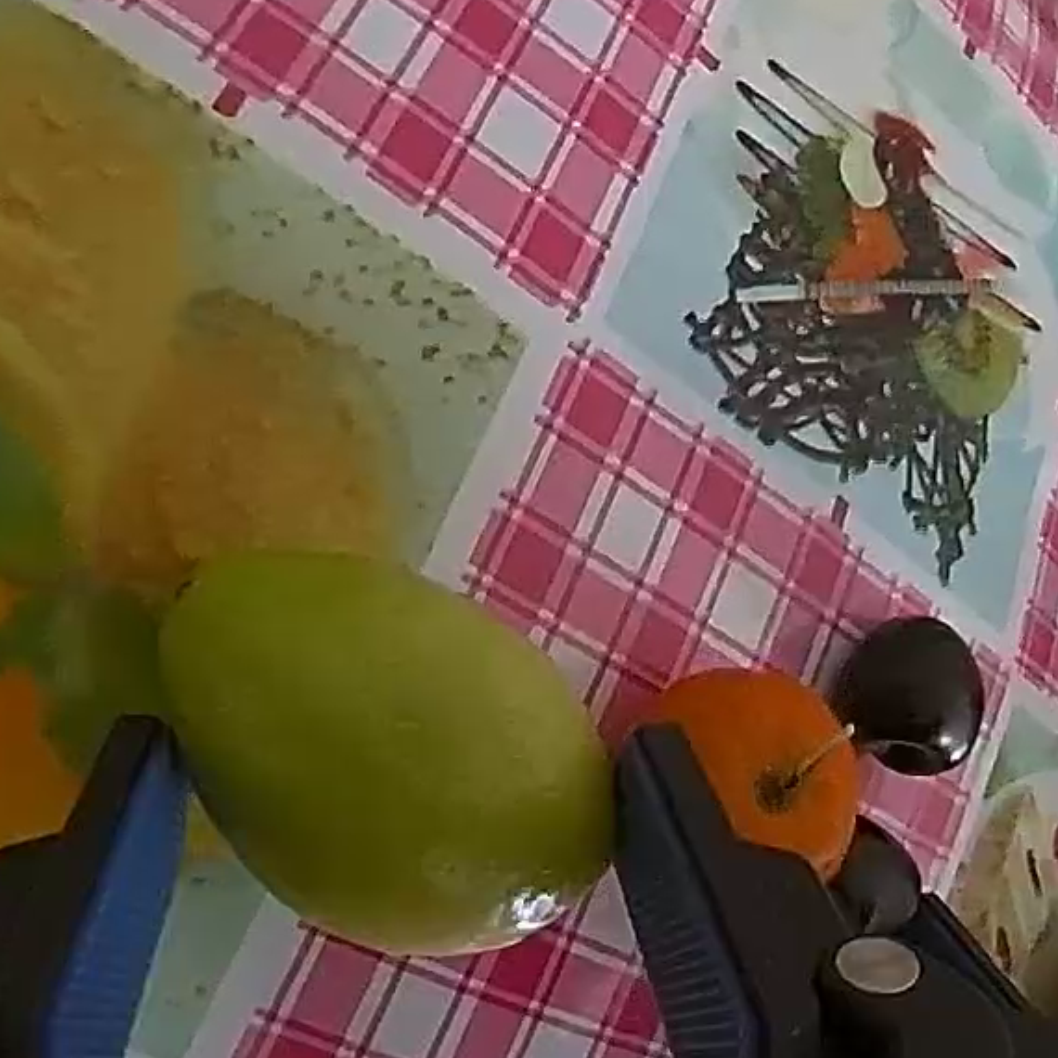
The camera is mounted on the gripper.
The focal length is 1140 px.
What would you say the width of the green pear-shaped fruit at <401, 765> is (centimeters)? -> 3.6 cm wide.
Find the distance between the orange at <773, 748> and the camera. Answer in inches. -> Roughly 5.6 in from the viewpoint.
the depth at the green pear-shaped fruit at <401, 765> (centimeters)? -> Roughly 10.3 cm.
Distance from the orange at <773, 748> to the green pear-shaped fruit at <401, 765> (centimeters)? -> Just about 6.5 cm.
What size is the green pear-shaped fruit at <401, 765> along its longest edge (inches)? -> Around 2.0 in, longest side.
